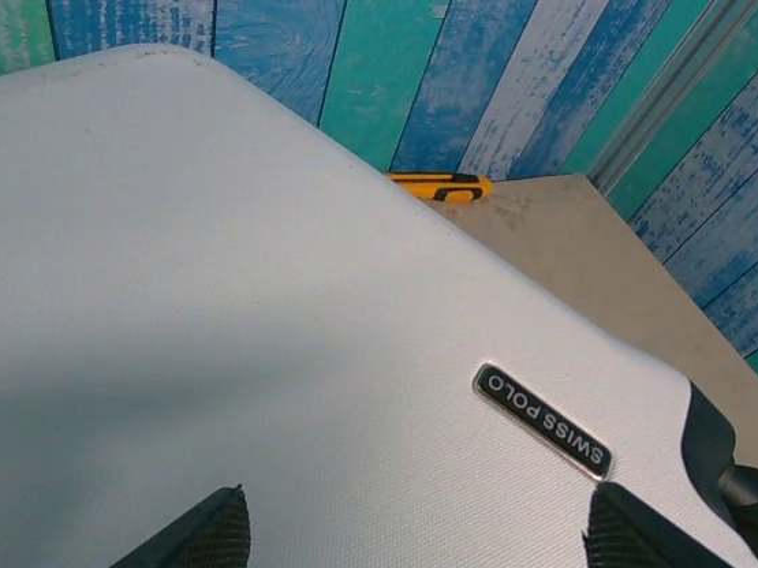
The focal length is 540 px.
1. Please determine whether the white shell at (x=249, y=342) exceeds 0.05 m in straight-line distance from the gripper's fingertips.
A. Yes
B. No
A
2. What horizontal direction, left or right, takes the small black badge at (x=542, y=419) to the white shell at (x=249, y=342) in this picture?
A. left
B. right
A
